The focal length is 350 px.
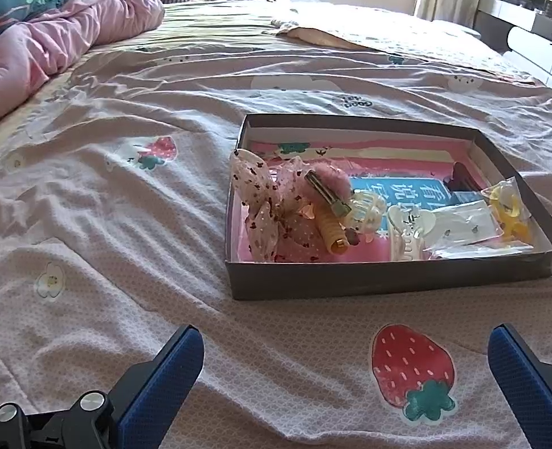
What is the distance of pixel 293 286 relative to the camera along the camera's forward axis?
239 mm

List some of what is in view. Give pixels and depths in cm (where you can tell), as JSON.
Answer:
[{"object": "orange hair roller", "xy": [330, 230], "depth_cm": 26.9}, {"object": "blue card", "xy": [401, 192], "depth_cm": 33.9}, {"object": "cream dotted bow", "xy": [268, 201], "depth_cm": 27.4}, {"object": "clear packet", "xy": [461, 226]}]

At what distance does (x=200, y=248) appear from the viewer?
28.0 cm

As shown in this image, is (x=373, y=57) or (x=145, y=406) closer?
(x=145, y=406)

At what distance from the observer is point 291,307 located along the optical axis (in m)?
0.24

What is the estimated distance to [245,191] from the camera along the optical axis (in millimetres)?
272

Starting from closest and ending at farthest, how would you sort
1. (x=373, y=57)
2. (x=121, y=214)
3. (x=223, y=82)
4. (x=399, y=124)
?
(x=121, y=214) → (x=399, y=124) → (x=223, y=82) → (x=373, y=57)

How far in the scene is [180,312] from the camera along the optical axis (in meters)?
0.23

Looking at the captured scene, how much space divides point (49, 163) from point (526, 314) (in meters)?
0.55

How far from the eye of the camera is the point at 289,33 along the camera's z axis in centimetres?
86.4

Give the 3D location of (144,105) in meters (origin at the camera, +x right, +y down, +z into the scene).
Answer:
(-0.198, -0.171, 0.472)

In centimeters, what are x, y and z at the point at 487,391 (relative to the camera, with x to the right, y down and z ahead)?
(13.4, 11.1, 18.1)

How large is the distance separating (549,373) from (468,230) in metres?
0.22

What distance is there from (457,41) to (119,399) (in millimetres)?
1447

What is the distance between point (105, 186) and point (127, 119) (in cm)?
13.9

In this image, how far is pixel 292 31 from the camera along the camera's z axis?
855 mm

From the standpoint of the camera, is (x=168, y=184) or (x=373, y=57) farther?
(x=373, y=57)

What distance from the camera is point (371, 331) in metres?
0.23
